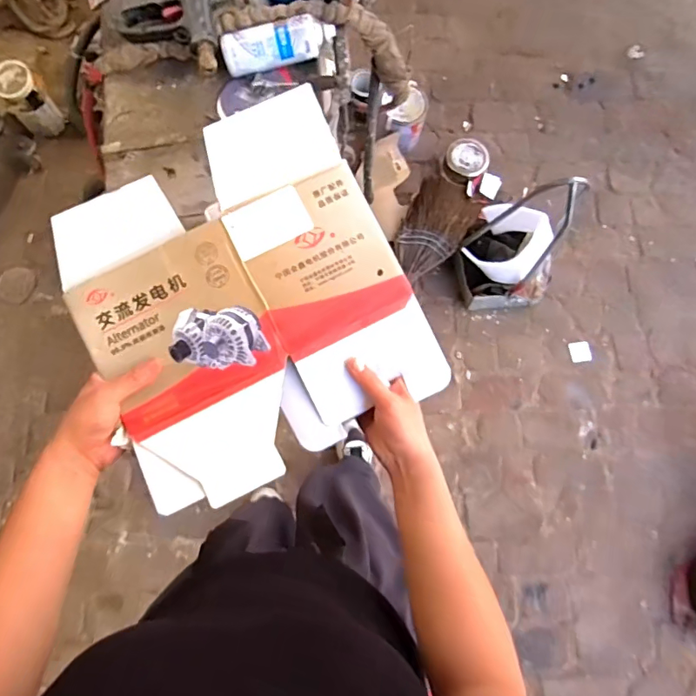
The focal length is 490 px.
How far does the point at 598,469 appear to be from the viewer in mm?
1462

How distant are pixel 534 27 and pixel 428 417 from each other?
142.5 cm

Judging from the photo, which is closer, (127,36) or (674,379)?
(127,36)

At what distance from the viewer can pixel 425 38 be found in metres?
1.75

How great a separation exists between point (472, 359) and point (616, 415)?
0.46 meters

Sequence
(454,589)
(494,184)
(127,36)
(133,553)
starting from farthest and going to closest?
(494,184) → (133,553) → (127,36) → (454,589)

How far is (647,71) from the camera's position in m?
1.76

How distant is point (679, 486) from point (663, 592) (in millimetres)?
307

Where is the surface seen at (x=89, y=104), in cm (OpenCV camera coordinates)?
(-49.9, -46.9, 94.1)

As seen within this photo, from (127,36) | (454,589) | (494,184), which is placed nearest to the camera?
(454,589)

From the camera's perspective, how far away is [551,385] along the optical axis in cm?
151.7

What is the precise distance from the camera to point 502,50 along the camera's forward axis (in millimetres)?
1729

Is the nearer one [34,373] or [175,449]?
[175,449]

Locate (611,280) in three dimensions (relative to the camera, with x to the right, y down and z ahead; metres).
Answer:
(0.861, -0.221, 1.621)

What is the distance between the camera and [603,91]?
5.634ft

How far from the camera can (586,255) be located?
1.62 metres

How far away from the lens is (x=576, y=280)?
5.085 ft

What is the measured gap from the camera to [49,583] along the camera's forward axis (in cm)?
43.1

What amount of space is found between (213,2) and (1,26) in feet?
4.32

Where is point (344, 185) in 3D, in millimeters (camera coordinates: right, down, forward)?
(-3, -168, 510)

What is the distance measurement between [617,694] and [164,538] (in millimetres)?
1310

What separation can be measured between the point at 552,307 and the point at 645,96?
87.4 centimetres

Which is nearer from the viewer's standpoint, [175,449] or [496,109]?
[175,449]
